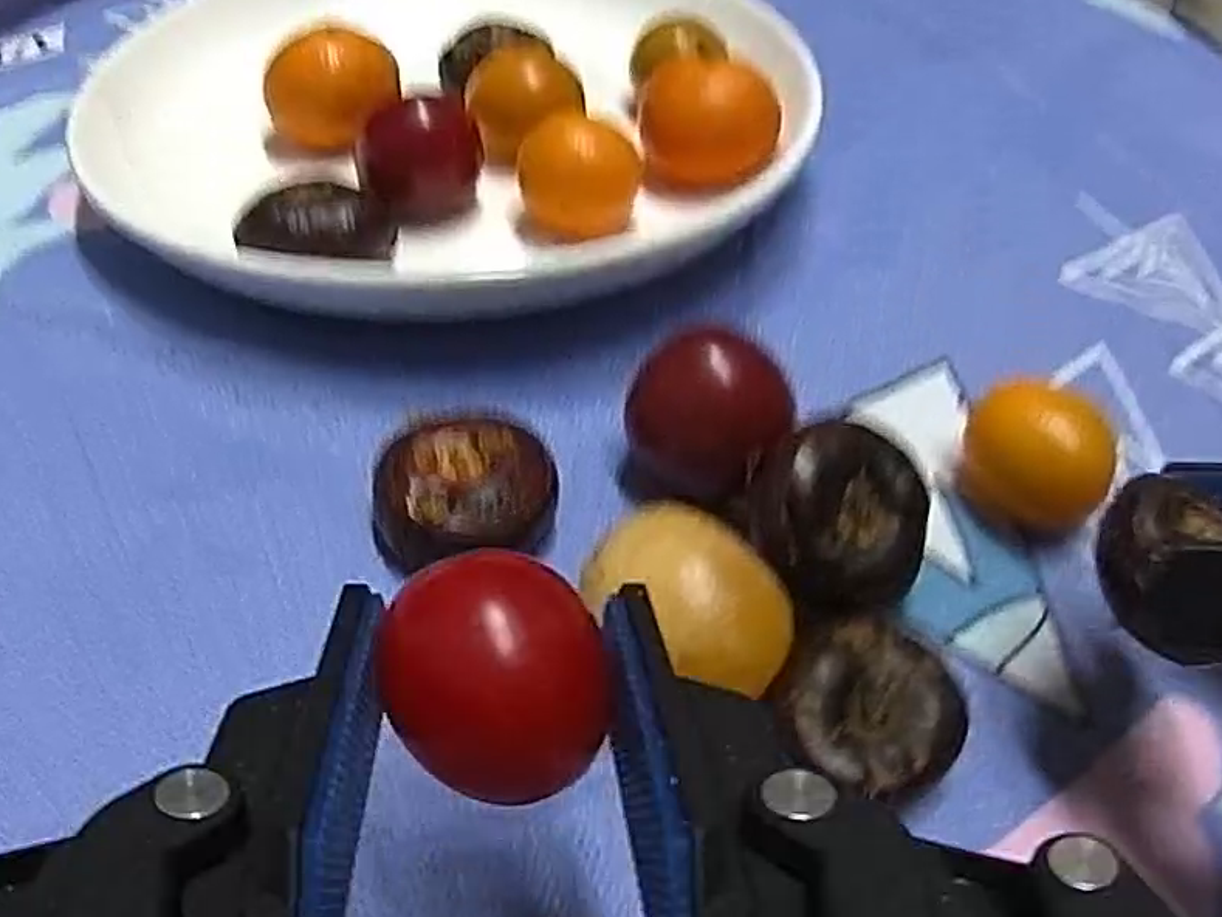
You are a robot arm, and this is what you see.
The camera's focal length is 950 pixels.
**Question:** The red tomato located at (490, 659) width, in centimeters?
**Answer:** About 2.7 cm.

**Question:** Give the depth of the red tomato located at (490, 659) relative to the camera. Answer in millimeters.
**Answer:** The red tomato located at (490, 659) sits about 104 mm away.

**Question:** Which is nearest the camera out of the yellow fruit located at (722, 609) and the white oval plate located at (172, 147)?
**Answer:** The yellow fruit is the nearer one.

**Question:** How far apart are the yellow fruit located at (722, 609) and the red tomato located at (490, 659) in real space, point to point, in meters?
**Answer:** Best guess: 0.071 m.

